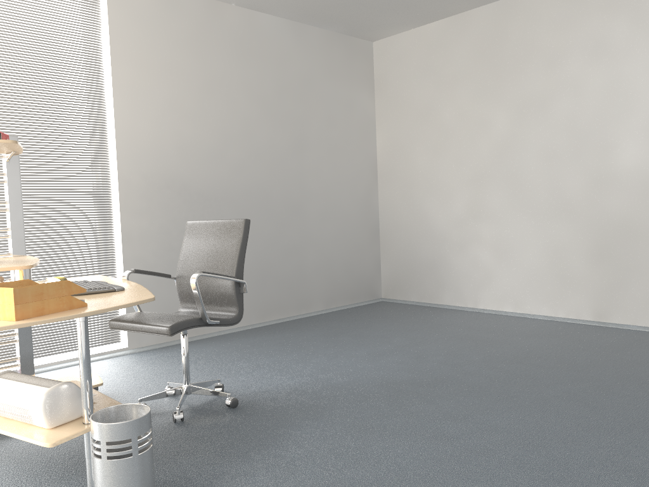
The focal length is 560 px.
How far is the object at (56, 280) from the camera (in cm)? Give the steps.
Edges: (43, 281), (66, 279)
Actual size ≈ 13.2 cm
Size in the image = √((66 - 43)² + (281 - 279)²) = 23 px
Distance from the camera = focal length · actual size / size in the image = 560 · 13.2 / 23 = 321.4 cm
